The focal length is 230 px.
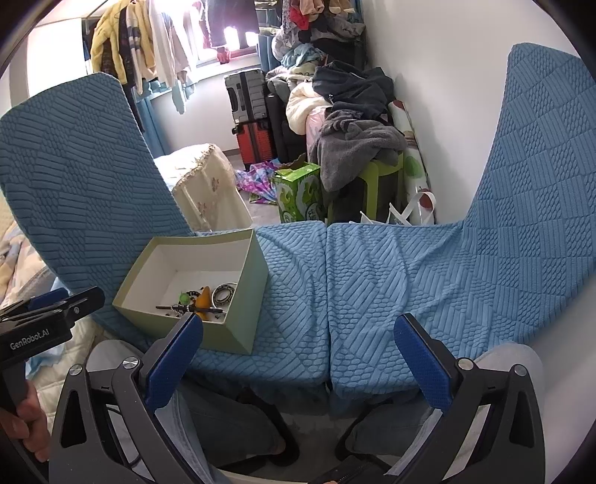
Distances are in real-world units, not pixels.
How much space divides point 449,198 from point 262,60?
69.11 inches

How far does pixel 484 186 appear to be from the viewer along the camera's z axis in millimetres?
363

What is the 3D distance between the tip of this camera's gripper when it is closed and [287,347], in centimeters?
22.5

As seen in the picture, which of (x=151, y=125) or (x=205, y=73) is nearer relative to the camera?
(x=205, y=73)

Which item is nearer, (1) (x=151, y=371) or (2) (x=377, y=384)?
(1) (x=151, y=371)

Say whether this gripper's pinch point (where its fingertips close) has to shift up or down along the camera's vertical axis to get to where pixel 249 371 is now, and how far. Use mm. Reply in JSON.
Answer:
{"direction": "down", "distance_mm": 147}

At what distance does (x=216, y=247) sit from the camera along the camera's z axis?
396 mm

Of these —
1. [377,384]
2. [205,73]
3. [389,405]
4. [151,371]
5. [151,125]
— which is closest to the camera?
[151,371]

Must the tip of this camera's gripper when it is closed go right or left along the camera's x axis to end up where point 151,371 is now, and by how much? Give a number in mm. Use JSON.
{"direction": "left", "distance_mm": 53}

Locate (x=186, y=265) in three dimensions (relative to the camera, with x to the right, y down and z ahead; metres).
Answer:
(-0.239, 0.037, 0.457)

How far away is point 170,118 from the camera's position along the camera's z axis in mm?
1842

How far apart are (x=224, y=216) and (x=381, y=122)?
734 mm

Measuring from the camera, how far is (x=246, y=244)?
387mm

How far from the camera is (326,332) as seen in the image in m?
0.33

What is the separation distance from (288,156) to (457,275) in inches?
55.13

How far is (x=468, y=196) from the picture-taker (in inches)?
20.73

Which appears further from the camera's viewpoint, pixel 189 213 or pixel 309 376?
pixel 189 213

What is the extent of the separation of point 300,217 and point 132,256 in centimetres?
70.9

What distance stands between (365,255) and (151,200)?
1.548ft

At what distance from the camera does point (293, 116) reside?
1128 millimetres

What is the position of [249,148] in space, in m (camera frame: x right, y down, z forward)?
(-0.349, -0.747, 1.571)

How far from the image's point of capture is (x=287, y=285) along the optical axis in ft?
1.35

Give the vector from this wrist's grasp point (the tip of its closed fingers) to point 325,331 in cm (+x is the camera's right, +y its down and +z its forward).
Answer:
(4.2, 9.0, 20.3)

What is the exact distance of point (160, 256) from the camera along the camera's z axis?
42.8cm

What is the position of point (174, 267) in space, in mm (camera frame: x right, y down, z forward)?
(-278, 44, 469)

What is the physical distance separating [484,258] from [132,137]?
798 millimetres

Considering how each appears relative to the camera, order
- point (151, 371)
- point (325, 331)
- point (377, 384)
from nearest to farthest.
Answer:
point (151, 371), point (377, 384), point (325, 331)
